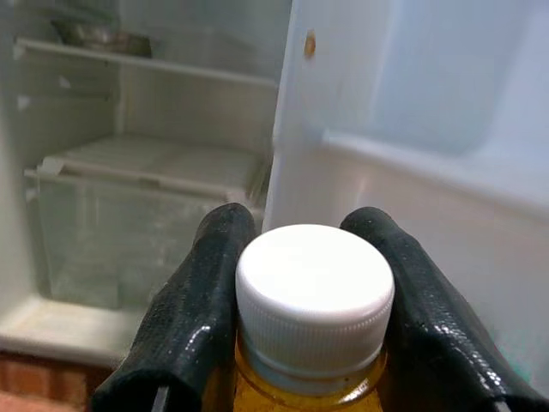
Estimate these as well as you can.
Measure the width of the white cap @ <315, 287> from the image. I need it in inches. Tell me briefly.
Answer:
In reality, the white cap @ <315, 287> is 1.0 in wide.
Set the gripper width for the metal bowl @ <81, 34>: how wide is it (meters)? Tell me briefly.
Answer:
The real-world width of the metal bowl @ <81, 34> is close to 0.032 m.
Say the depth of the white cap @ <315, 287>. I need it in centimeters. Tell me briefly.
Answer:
The camera sees the white cap @ <315, 287> at a depth of 6.0 cm.
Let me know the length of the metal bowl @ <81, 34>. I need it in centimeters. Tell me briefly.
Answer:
Tip to tip, the metal bowl @ <81, 34> measures about 13.3 cm.
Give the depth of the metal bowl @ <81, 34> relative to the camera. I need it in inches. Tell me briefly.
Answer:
Seen from the camera, the metal bowl @ <81, 34> lies at a depth of 18.5 in.
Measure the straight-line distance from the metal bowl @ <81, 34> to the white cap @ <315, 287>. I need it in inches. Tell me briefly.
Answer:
The distance separating the metal bowl @ <81, 34> and the white cap @ <315, 287> is roughly 21.5 in.
